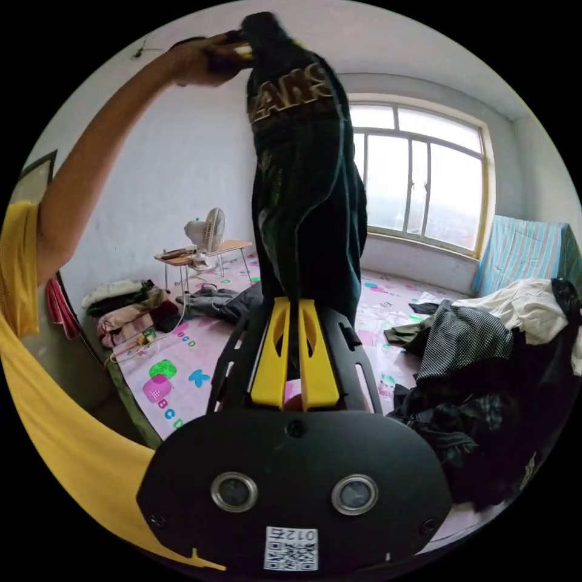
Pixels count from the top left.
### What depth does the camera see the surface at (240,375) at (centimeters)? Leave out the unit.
6.7

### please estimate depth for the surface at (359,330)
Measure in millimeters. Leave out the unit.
852

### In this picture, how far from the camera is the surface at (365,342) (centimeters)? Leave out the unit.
76.0

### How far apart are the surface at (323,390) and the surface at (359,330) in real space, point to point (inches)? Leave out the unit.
34.5

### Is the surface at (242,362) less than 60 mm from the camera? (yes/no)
No.

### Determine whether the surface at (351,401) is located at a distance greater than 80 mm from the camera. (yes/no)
No.

